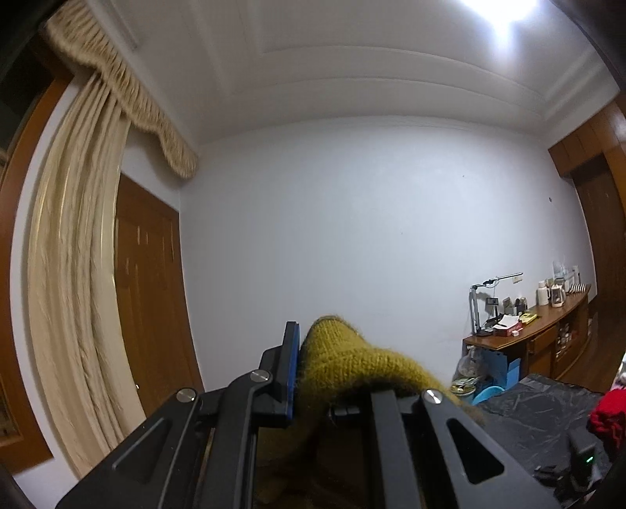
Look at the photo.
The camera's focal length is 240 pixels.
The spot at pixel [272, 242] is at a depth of 5.9 ft.
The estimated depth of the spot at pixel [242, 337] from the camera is 5.6 ft.
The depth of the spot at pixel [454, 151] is 6.3 ft.
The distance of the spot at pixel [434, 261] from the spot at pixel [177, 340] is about 6.6 ft.
